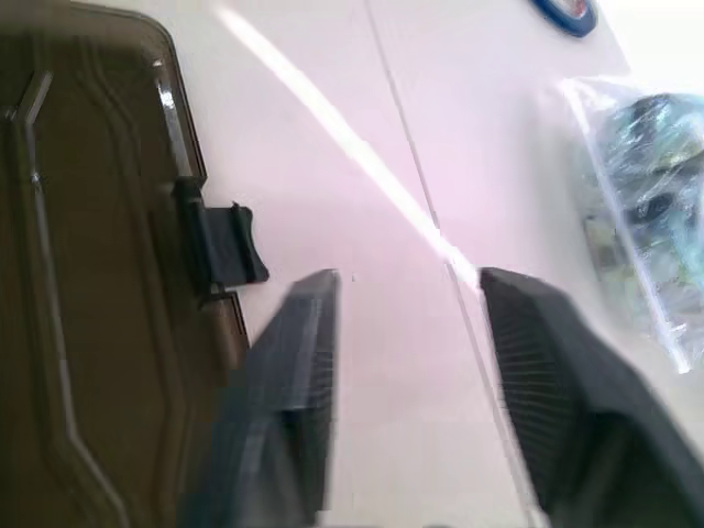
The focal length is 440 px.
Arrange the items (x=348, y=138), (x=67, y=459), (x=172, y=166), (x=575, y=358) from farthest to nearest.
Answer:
(x=348, y=138)
(x=172, y=166)
(x=67, y=459)
(x=575, y=358)

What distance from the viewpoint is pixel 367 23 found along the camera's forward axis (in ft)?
0.987

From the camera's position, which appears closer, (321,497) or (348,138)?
(321,497)

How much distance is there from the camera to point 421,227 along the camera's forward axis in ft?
0.855

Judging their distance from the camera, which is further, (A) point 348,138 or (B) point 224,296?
(A) point 348,138

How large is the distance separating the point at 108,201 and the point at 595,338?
16.4 centimetres

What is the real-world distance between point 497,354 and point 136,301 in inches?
4.85

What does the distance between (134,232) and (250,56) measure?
12.5 cm

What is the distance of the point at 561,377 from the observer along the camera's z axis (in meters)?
0.066

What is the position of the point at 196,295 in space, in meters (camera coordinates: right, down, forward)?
(-0.057, 0.012, 0.165)

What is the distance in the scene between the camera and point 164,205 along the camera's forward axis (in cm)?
17.3

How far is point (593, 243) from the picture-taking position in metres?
0.343

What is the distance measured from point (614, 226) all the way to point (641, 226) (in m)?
0.018

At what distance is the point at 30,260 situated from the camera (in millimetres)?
142

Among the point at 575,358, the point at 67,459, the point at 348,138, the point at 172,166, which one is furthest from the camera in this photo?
the point at 348,138

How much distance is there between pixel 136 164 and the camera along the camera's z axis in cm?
17.4

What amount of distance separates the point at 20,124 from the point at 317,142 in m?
0.133

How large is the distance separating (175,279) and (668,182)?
1.114ft

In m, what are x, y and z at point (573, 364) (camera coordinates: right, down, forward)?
(0.034, 0.015, 0.064)

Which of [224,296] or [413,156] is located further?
[413,156]

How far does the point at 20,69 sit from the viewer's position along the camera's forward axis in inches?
6.43

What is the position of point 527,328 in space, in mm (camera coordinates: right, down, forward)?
(32, 12, 77)

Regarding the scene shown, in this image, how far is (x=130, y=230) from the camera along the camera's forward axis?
0.162m
